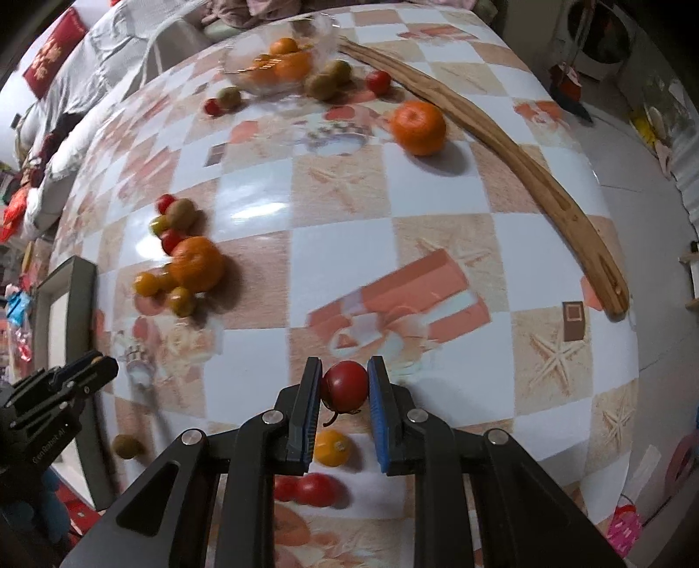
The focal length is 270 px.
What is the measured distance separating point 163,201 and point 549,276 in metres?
0.298

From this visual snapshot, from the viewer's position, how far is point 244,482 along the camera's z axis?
0.155 ft

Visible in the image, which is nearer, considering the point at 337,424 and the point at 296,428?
the point at 296,428

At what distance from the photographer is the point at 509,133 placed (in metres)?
0.154

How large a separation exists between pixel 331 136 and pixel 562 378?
9.26 inches

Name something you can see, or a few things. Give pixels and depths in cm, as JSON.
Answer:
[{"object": "yellow tomato", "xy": [333, 447], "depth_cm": 12.6}, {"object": "red tomato", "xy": [345, 386], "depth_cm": 11.2}, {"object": "long curved wooden stick", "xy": [516, 161], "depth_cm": 14.0}]

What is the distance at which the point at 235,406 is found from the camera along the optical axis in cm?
15.6

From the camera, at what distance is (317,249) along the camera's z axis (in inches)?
6.48

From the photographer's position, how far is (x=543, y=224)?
14.0cm

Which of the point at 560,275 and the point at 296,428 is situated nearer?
the point at 296,428

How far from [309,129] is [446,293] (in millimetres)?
165

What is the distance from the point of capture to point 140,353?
179 mm

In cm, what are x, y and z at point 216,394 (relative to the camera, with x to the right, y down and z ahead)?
(-8.6, 6.5, 16.0)

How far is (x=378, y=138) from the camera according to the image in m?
0.174

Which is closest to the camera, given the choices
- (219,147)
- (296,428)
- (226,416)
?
(296,428)

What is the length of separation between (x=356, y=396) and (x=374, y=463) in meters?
0.059

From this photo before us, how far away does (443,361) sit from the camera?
139 millimetres

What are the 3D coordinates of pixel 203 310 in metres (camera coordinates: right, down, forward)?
(-0.098, 0.009, 0.172)
